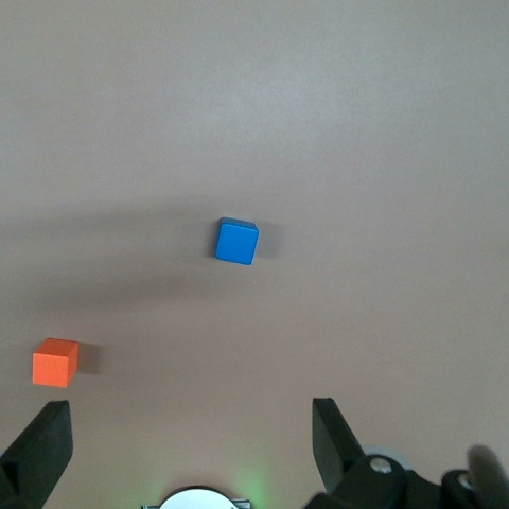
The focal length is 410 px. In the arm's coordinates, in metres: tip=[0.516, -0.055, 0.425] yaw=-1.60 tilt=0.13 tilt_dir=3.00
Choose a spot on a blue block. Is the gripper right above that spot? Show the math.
Blue block: pixel (239, 235)
Where the gripper would land: (212, 224)
Error right in the image ≈ 0.036 m
Error up in the image ≈ -0.008 m
Image right, in the arm's axes = (cos(yaw), sin(yaw)) = (cos(-1.60), sin(-1.60)) = (-0.029, -1.000)
Image up, in the arm's axes = (-sin(yaw), cos(yaw)) = (1.000, -0.029)
Move = error right × image right + error up × image up = 0.036 × (-0.029, -1.000) + (-0.008) × (1.000, -0.029) = (-0.009, -0.036) m
Target = tip + move = (0.516, -0.055) + (-0.009, -0.036) = (0.507, -0.091) m
Length of the move = √((-0.009)² + (-0.036)²) = 0.037 m
Lined up (within 0.02 m)? 0.037 ≥ 0.02, so no
